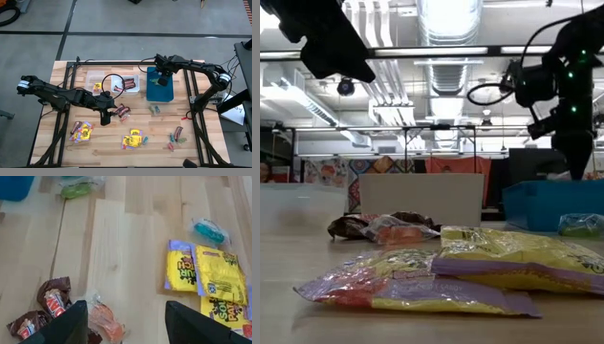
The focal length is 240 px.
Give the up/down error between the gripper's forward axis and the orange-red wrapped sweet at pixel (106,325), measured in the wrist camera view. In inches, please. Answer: Down by 3.7 inches
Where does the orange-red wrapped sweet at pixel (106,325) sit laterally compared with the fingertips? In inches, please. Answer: Left by 0.4 inches
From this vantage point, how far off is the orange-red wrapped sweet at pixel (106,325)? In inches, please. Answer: 10.4 inches
